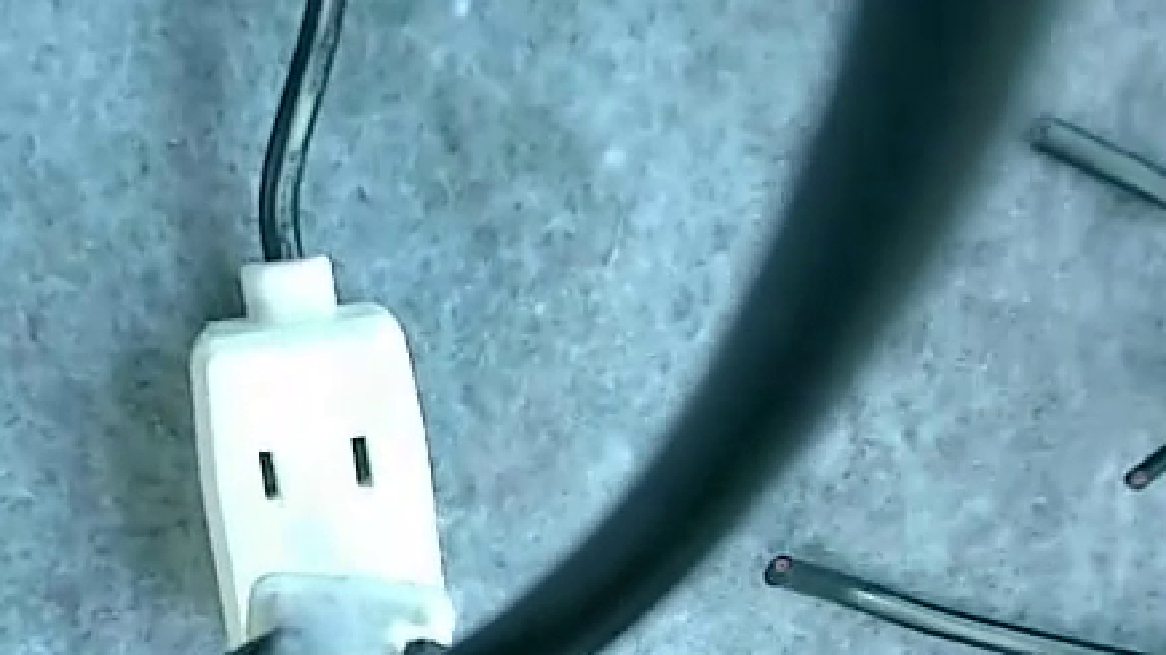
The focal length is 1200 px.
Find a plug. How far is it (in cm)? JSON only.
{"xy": [311, 437], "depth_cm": 15.3}
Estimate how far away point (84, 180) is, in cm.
15.6
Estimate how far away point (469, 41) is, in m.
0.16
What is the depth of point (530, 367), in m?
0.17
